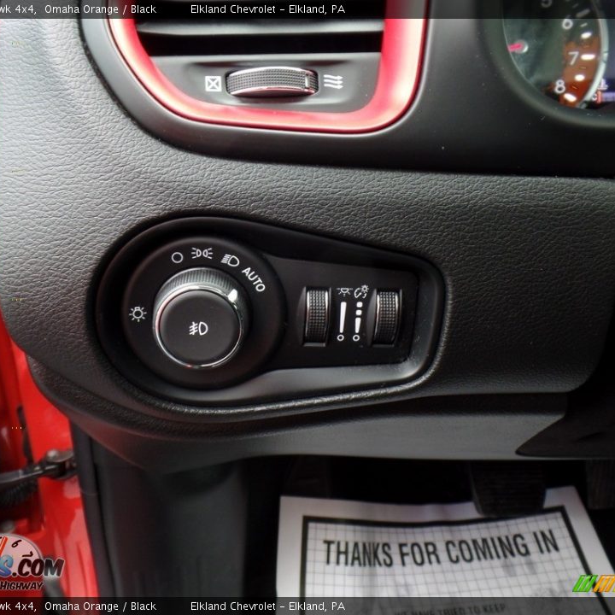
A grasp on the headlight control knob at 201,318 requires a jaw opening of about 1.5 in.
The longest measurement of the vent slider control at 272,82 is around 1.5 in.
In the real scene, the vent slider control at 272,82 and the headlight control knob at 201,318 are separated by 3.8 in, point to point.
